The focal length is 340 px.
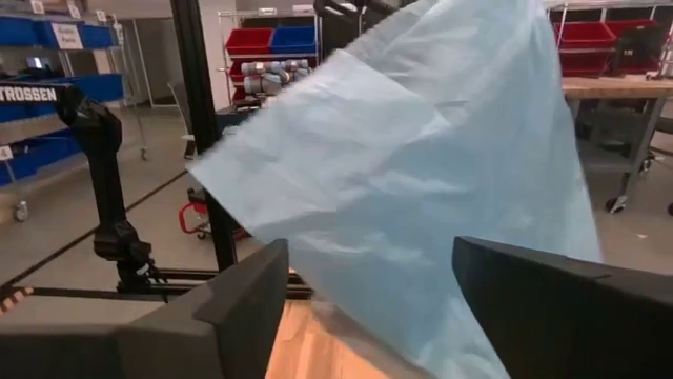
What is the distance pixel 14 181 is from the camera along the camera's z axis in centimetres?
297.7

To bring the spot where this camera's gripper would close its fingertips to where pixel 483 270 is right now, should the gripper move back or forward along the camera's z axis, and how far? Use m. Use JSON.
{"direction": "back", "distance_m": 0.024}

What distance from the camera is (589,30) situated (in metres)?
3.796

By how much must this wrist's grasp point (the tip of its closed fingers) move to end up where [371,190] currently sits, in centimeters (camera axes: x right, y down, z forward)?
(0.4, -1.9, 3.9)

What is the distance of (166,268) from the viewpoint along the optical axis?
0.856 m

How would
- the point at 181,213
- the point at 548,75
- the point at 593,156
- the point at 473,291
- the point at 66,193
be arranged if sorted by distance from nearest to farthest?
1. the point at 473,291
2. the point at 548,75
3. the point at 181,213
4. the point at 593,156
5. the point at 66,193

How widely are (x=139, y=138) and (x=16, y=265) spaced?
257.0cm

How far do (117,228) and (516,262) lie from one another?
33.02 inches

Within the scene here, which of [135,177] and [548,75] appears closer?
[548,75]

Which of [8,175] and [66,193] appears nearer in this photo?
[8,175]

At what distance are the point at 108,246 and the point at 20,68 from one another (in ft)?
12.121

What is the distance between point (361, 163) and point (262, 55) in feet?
13.968

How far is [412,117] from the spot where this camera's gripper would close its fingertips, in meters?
0.072

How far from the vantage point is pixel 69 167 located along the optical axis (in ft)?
11.872

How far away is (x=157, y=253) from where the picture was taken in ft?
7.580

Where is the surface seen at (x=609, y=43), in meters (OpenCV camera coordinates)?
(2.847, -1.550, 3.541)

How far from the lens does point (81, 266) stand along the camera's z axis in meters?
2.236

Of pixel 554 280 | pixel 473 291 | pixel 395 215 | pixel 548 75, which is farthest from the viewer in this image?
pixel 548 75

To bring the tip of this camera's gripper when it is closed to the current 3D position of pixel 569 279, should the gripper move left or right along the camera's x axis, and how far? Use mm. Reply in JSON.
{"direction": "right", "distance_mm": 31}

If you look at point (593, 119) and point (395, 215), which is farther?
point (593, 119)

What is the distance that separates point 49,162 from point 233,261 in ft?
12.351

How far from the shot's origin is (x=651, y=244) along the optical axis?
7.565 feet

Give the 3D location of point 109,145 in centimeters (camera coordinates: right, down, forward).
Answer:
(-44.2, -8.8, 65.3)

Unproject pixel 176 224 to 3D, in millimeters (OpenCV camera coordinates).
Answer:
(-1290, 265, 2697)

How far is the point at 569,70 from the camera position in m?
3.629

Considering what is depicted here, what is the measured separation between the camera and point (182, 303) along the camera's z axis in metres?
0.067

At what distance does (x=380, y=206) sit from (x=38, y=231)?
354.4 centimetres
